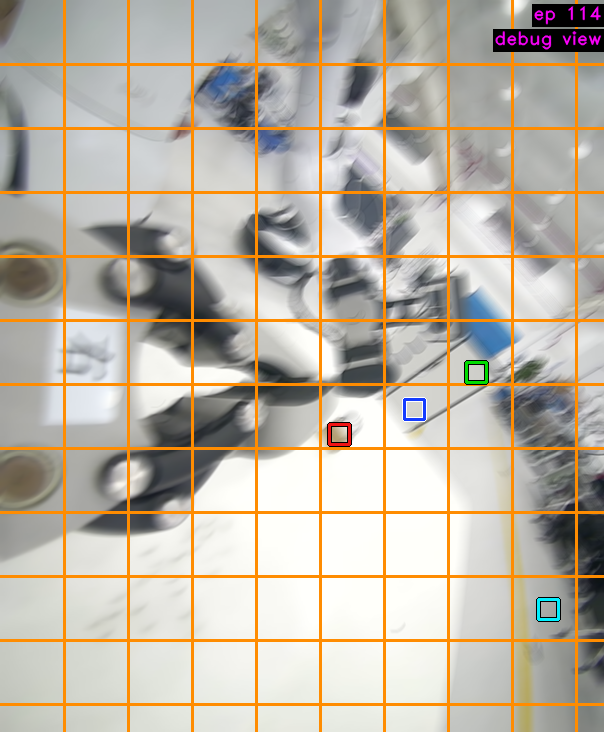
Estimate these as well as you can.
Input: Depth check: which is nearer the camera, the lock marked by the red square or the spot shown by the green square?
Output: lock marked by the red square
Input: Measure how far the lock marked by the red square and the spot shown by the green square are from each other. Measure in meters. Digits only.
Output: 1.95
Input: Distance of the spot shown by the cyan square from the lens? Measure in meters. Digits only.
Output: 2.30
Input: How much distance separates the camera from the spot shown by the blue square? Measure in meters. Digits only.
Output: 2.29
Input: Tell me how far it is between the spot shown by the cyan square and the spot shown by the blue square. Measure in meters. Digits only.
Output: 2.22
